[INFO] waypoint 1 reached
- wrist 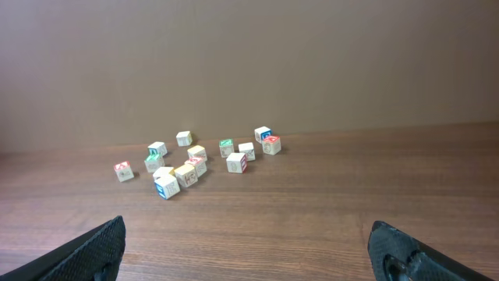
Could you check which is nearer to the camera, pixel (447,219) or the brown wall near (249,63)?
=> pixel (447,219)
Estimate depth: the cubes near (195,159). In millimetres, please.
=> 520 mm, roughly.
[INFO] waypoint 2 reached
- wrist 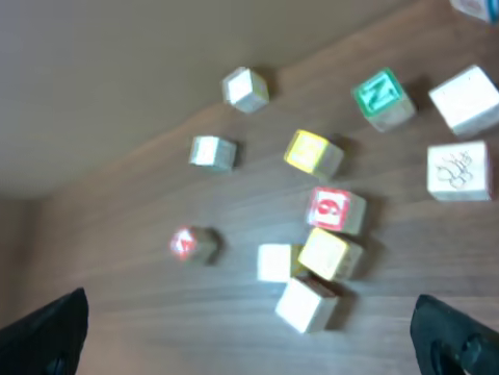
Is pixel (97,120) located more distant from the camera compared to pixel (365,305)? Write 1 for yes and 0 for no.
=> 1
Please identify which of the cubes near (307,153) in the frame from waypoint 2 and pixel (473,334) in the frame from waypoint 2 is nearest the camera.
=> I'd say pixel (473,334) in the frame from waypoint 2.
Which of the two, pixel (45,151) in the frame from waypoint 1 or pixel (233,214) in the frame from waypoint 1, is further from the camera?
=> Pixel (45,151) in the frame from waypoint 1 lies farther out.
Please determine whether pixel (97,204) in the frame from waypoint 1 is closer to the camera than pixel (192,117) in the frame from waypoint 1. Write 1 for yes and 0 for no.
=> 1
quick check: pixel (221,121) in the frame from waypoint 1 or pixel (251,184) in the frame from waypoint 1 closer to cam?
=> Closer: pixel (251,184) in the frame from waypoint 1
